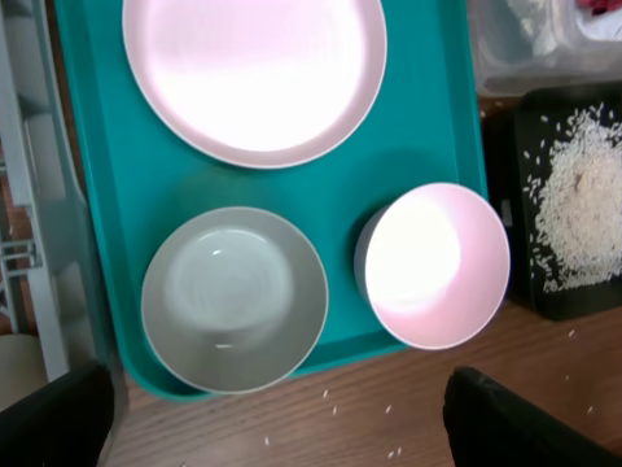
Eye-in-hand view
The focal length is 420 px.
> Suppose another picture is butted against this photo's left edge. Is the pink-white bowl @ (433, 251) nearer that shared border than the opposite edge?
no
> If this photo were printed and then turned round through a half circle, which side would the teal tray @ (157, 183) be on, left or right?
right
